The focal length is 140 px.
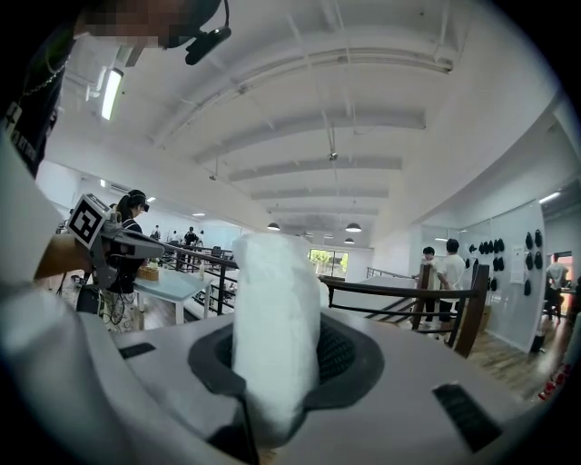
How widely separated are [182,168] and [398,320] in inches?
263.25

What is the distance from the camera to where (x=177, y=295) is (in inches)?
35.25

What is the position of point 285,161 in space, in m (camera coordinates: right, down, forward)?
(-0.123, -2.184, 3.666)

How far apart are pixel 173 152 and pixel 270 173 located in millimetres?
3032

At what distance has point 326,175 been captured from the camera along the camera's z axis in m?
4.024

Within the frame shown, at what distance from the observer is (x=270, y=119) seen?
2.196 m

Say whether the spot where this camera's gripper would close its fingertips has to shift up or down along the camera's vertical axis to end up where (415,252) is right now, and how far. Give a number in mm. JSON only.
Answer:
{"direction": "down", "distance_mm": 329}

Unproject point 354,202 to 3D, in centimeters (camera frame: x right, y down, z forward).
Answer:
(242.1, -127.7, 479.9)

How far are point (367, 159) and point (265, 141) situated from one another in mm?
2547

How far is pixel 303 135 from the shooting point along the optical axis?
260.8 centimetres

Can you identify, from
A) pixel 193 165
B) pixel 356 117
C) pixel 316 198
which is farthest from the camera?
pixel 316 198

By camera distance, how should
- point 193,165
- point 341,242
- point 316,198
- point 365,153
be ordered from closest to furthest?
point 365,153 → point 193,165 → point 316,198 → point 341,242

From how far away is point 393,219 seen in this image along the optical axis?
3.671 m

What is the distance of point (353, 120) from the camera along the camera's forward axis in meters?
1.721

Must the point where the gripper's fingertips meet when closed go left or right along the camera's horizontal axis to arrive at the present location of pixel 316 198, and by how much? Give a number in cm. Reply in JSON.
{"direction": "right", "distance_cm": 107.2}

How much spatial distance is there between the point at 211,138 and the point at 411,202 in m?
4.908

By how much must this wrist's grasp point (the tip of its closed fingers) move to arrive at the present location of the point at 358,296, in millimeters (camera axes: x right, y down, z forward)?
(1248, 1027, 2136)

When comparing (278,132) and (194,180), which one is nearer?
(278,132)

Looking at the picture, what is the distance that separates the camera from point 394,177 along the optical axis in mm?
3285

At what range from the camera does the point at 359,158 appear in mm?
3037

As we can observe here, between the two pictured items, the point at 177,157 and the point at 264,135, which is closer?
the point at 264,135

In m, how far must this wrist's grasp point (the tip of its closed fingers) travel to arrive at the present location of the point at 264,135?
3.315

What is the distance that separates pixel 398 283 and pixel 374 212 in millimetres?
4220

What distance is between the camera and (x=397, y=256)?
355.8cm

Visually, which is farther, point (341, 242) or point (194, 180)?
point (341, 242)

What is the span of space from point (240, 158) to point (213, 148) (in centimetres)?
80.4

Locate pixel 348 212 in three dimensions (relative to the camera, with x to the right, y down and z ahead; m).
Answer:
(2.572, -1.103, 5.753)
